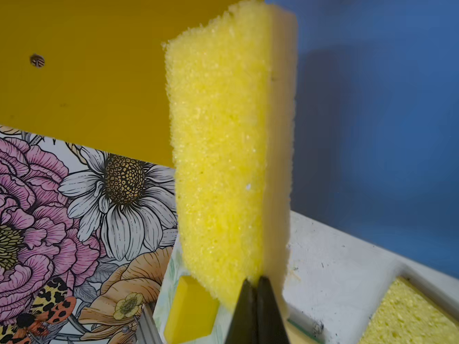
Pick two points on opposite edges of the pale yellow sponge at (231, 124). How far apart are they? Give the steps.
Actual span ≈ 11.4 cm
Edge pixels: (231, 6), (231, 309)
Span in the image = 309 − 6 = 303 px
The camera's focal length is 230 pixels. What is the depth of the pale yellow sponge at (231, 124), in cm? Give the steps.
Depth = focal length × actual span / span in the image = 230 × 11.4 / 303 = 8.7 cm
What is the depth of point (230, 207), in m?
0.096
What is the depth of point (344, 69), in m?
0.132
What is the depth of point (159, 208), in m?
0.546
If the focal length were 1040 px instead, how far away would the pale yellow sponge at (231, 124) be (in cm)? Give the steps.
Depth = focal length × actual span / span in the image = 1040 × 11.4 / 303 = 39.1 cm
